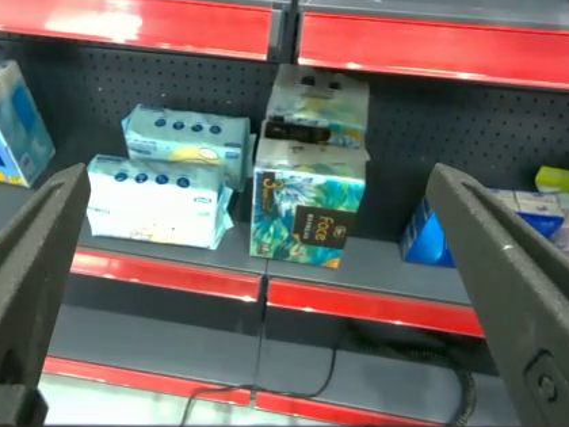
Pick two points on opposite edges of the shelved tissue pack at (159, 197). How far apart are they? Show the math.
True span ~ 11.7 cm
Opposite edges: (155, 242), (163, 162)
Span in the image = sqrt((163 - 155)**2 + (242 - 162)**2) = 80 px
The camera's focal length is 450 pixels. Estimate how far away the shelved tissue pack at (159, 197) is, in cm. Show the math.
Depth = focal length * true span / span in the image = 450 * 11.7 / 80 = 65.8 cm
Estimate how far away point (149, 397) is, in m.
0.995
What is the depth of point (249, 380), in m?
0.899
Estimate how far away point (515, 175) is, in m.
0.775
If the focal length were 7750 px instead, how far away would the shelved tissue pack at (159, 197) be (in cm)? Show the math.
Depth = focal length * true span / span in the image = 7750 * 11.7 / 80 = 1133.4 cm
